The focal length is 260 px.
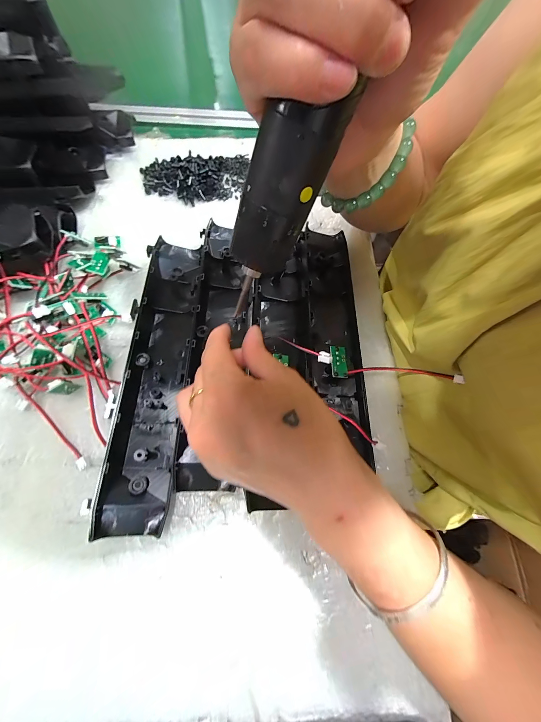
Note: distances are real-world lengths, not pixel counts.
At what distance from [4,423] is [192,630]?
0.783ft

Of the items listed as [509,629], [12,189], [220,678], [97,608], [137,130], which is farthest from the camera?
[137,130]

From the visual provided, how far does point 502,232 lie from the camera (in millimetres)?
131

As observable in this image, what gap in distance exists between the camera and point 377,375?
25.1cm

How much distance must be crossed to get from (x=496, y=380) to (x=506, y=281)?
0.054m

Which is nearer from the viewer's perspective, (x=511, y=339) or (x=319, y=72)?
(x=319, y=72)

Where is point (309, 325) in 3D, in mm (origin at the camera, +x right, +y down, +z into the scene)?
(40, -37, 264)

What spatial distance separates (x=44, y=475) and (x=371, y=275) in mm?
371

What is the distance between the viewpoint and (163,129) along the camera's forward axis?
1.289 ft

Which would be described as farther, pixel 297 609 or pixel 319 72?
pixel 297 609

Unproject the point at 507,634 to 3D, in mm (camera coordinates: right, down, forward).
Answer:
(110, 127, 120)

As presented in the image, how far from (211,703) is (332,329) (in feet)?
0.971

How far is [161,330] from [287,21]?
0.228 metres

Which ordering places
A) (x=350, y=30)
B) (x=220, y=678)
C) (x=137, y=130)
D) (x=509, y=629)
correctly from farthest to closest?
(x=137, y=130) > (x=220, y=678) > (x=509, y=629) > (x=350, y=30)

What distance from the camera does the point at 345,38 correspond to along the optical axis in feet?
0.248

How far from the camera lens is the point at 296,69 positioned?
0.082m

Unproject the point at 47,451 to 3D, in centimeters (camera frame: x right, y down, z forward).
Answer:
(-19.1, 7.8, 22.0)

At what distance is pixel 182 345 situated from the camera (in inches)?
10.00

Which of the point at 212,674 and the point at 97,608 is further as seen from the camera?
the point at 97,608

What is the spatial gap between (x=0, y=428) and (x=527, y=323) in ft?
1.248

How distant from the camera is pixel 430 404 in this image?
0.227 meters

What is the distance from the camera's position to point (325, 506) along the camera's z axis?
12.4 centimetres

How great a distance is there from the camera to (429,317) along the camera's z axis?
0.187 metres
